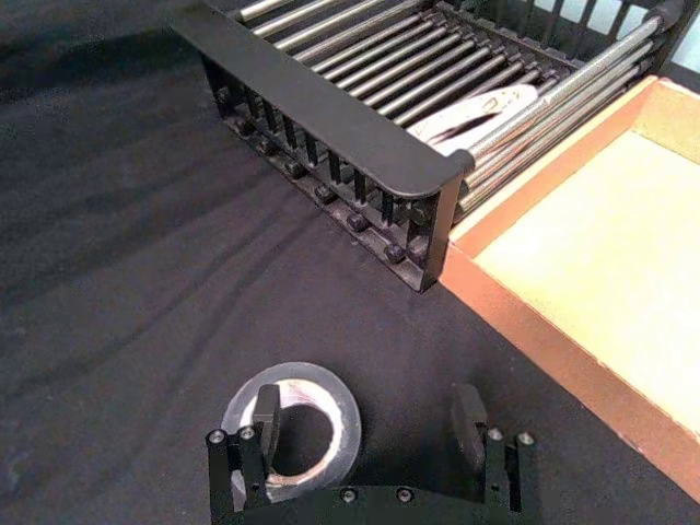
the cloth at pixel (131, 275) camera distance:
0.258 m
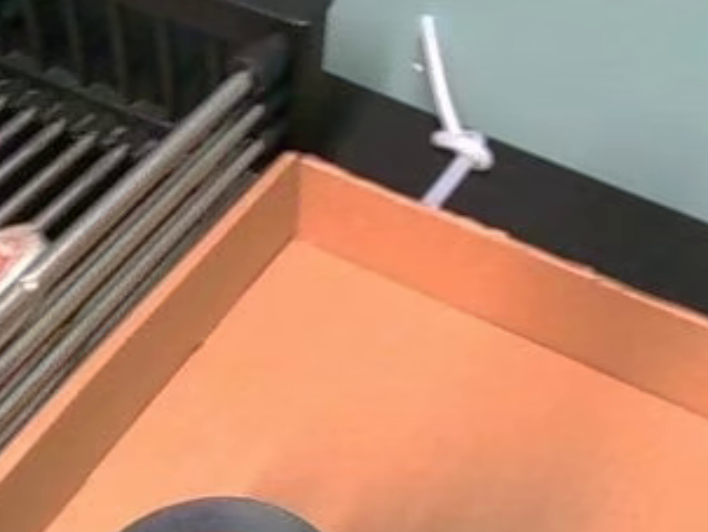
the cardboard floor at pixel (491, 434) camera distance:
0.301 m
